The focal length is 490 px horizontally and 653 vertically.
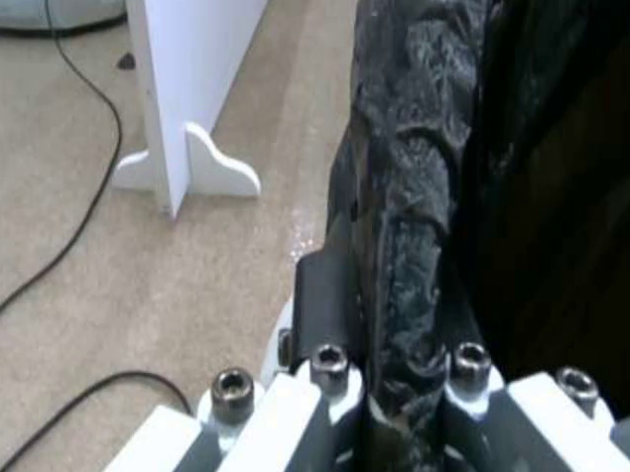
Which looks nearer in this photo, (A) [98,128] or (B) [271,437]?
(B) [271,437]

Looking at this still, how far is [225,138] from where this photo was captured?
3.611 feet

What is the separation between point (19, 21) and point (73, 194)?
69.2cm

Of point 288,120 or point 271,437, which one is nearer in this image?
point 271,437

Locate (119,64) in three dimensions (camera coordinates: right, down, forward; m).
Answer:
(-0.528, -0.348, 1.328)

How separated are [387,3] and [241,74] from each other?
1.25 metres

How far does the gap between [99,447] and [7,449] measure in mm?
111

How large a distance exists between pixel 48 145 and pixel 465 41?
1.14m

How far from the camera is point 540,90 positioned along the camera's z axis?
5.33 inches

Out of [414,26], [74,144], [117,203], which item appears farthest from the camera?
[74,144]

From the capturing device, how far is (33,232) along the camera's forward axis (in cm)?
87.4

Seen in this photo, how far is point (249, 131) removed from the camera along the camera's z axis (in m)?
1.12

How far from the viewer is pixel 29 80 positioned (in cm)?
125.8

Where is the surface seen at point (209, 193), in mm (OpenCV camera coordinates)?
(-206, -62, 964)

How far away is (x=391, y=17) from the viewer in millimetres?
115

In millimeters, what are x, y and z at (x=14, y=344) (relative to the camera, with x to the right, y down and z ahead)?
(-438, 119, 711)

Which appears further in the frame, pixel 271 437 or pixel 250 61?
pixel 250 61

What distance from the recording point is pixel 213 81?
1.07 meters

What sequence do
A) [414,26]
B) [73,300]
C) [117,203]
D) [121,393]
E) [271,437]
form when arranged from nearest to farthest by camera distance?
[271,437]
[414,26]
[121,393]
[73,300]
[117,203]

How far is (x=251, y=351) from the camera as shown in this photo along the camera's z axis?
71.8 cm

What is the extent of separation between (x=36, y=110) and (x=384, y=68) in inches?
49.39

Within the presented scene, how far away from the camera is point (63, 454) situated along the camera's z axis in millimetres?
601

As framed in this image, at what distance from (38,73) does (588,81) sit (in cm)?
142.7
